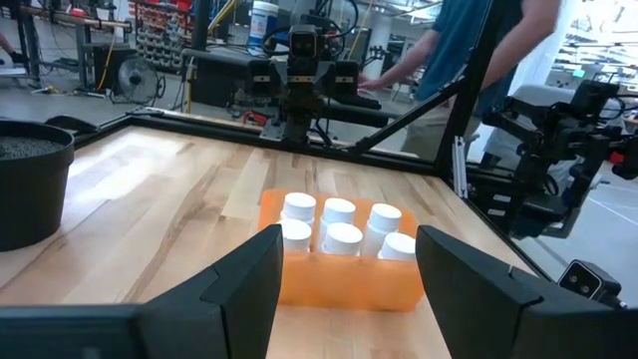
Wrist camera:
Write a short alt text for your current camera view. A robot gripper facing an orange bin of white-lidded bottles on a wooden tabletop in a workshop.
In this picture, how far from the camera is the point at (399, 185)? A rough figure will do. Around 70 centimeters.
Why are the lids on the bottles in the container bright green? The lids aren't green; they're white.
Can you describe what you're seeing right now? Between my dark gripper fingers is an orange container holding white-capped bottles on a wooden table, with robotic equipment and a person in a busy workshop behind it.
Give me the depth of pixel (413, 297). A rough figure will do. Around 33 centimeters.
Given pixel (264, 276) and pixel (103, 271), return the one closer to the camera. Pixel (264, 276).
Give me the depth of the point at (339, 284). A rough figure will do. Around 32 centimeters.
